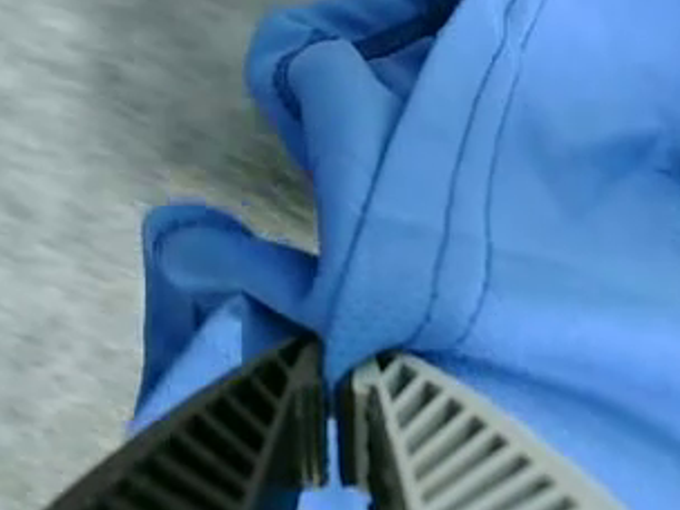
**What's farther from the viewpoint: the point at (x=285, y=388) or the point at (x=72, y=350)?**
point at (x=72, y=350)

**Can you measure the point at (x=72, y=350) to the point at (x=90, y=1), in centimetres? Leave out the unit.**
8.1

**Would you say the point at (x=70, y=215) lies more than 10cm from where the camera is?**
yep

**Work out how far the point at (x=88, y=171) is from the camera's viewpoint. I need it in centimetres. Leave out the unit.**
23.6

